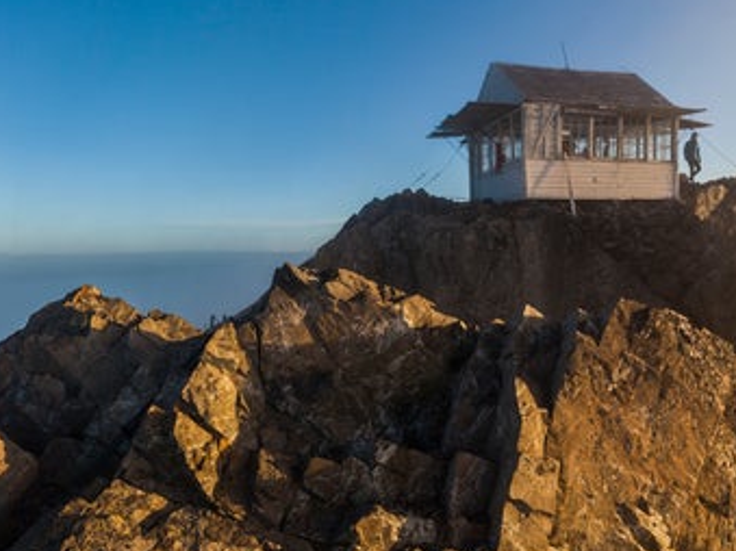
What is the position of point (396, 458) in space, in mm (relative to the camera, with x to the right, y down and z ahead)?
(473, 3817, 14466)

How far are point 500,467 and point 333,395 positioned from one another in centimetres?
392

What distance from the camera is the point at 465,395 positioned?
634 inches

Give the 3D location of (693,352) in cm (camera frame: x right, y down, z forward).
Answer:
(728, 181, 1766)

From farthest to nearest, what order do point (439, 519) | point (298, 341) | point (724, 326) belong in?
point (724, 326)
point (298, 341)
point (439, 519)

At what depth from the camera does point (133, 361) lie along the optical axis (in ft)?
54.8

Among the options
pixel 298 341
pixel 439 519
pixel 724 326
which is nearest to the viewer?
pixel 439 519

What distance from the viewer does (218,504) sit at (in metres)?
13.0

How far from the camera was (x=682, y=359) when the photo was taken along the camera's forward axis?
17392 millimetres

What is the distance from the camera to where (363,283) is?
60.9 ft

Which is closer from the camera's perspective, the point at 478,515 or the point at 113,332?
the point at 478,515

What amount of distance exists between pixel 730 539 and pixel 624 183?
100ft

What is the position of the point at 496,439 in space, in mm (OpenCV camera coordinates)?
(2494, 3411, 14892)

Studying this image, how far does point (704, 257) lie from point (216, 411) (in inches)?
1301

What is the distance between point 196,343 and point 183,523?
5466mm

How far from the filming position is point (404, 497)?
45.9 feet

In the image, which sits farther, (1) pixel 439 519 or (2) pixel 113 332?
(2) pixel 113 332

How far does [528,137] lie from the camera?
40.9 meters

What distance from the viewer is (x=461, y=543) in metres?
13.1

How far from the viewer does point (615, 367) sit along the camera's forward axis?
54.0 ft

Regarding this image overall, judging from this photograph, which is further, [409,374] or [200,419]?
[409,374]

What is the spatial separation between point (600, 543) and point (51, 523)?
10.4 meters

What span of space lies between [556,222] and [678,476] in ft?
83.0
